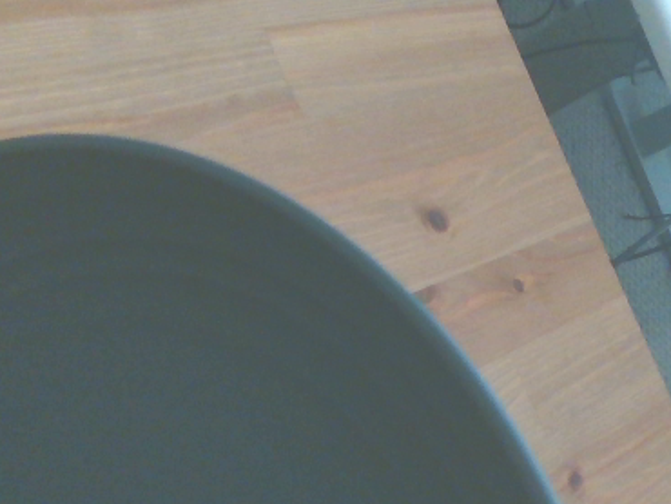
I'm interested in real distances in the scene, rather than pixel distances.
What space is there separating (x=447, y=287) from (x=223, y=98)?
14.3 cm

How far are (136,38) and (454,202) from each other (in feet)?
0.600

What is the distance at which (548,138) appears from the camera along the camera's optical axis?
2.079ft

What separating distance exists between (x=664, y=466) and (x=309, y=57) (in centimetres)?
29.6

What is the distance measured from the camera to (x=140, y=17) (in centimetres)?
47.6

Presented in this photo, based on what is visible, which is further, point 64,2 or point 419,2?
point 419,2

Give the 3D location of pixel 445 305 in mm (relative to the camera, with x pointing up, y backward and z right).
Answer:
(-26, -534, 54)

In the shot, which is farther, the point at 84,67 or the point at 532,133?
the point at 532,133

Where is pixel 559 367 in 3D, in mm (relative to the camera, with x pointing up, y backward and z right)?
(-61, -572, 118)

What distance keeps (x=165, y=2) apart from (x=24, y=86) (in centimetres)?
8.7

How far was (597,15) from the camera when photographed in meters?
0.894

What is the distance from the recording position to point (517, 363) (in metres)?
0.552

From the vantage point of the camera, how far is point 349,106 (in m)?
0.538

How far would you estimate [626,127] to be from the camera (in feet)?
6.755

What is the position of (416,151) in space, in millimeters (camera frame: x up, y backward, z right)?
(51, -558, 41)

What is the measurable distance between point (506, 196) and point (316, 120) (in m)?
0.128

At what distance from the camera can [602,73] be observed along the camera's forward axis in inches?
36.69

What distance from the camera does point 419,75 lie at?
0.579 metres

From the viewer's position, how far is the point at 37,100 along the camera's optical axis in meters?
0.430

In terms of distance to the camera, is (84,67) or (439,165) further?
(439,165)

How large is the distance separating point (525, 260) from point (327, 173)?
133 mm
